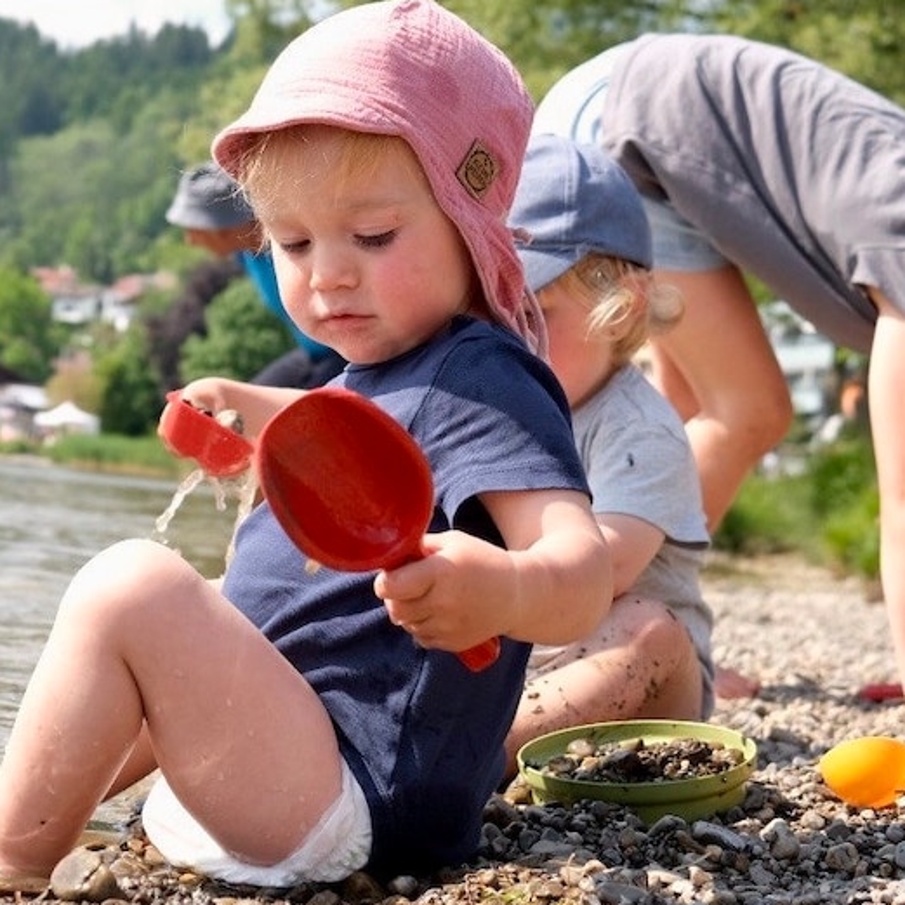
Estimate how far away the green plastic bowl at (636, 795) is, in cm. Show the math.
Opposite edges: (518, 771), (754, 771)
True span ~ 33.7 cm
Span in pixels = 754 - 518 = 236 px
Focal length ~ 2080 px
Depth = focal length * true span / span in pixels = 2080 * 33.7 / 236 = 297.0 cm
